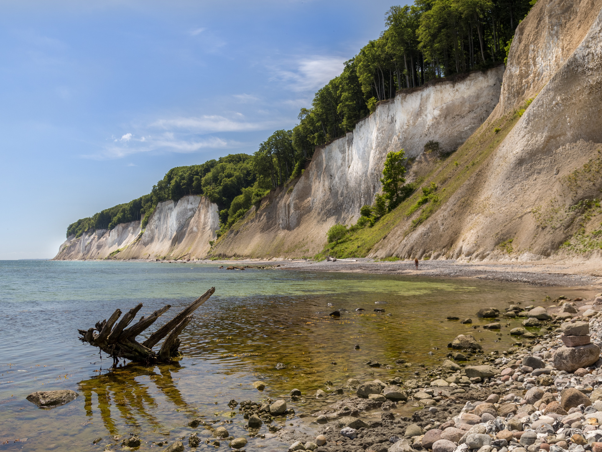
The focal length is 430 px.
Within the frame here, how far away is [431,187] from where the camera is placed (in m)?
50.4

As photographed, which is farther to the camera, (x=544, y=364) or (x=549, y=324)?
(x=549, y=324)

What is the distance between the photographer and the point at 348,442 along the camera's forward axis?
5758 mm

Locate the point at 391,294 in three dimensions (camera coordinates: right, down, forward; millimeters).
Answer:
(4784, 3653, 23101)

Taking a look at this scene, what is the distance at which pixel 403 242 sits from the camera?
4712cm

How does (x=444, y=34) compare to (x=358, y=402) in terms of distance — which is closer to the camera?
(x=358, y=402)

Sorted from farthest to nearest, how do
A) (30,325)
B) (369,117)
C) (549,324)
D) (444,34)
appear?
1. (369,117)
2. (444,34)
3. (30,325)
4. (549,324)

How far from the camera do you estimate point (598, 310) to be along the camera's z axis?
12.7m

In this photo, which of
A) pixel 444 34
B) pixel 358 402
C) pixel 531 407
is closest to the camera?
pixel 531 407

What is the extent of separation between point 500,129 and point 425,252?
50.8 ft

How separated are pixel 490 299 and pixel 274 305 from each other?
9.78m

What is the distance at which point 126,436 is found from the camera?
619 centimetres

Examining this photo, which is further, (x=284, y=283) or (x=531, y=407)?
(x=284, y=283)

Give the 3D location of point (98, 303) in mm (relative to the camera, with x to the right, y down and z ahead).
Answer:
(-11819, 4489, 24290)

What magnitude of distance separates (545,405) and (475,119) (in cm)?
5508

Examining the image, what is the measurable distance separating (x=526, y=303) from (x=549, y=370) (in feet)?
33.8

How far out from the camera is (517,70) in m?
45.8

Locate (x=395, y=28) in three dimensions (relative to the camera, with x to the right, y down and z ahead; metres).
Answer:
(13.20, -27.64, 60.66)

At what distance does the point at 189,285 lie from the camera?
35382 mm

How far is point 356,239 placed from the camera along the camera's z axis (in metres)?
59.2

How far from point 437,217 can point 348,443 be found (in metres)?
40.0

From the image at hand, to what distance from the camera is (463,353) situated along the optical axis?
9823mm

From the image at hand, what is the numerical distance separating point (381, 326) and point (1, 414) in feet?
34.3
